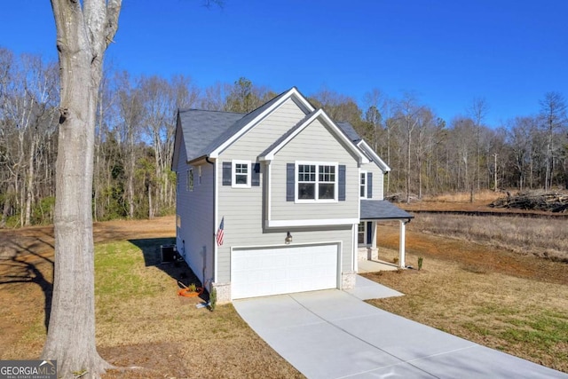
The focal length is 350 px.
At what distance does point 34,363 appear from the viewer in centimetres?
611

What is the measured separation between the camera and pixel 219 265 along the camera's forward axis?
10773 mm

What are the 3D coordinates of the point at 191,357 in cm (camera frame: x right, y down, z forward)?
(-191, 345, 710)

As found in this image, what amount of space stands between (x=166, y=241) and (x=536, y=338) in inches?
693

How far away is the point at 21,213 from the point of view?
90.4 feet

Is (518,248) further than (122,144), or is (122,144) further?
(122,144)

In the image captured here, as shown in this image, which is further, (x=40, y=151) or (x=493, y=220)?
(x=40, y=151)

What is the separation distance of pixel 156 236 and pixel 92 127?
17.5 meters

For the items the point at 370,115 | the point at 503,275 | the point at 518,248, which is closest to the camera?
the point at 503,275

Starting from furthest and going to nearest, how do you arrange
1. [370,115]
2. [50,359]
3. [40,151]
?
[370,115] → [40,151] → [50,359]

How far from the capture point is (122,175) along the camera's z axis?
3422 centimetres

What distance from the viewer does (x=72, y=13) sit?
568 cm

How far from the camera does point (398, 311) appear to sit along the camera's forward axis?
10164 mm

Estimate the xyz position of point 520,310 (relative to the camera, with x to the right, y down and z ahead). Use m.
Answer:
(7.06, 3.60, 10.30)

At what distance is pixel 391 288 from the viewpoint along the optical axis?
1266 centimetres

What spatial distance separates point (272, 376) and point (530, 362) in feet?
17.2

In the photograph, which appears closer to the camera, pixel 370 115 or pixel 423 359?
pixel 423 359

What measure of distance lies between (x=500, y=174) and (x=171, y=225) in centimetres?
5289

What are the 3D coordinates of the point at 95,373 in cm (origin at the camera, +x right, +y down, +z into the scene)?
(-324, 315, 593)

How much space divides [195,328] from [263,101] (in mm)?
35201

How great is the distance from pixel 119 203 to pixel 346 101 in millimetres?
31509

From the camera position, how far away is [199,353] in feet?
23.9

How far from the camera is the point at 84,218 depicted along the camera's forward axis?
19.7ft
